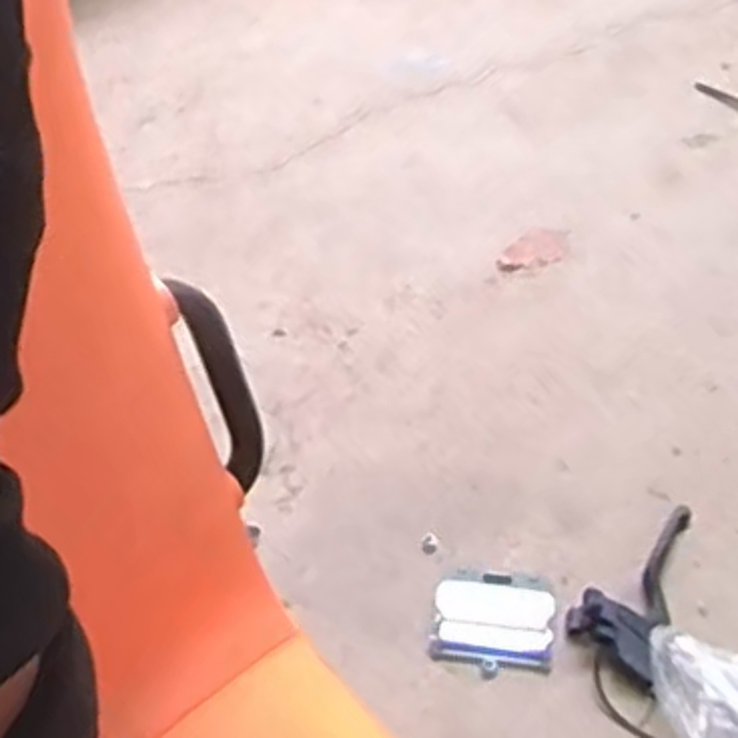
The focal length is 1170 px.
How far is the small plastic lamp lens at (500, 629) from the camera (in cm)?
87.1
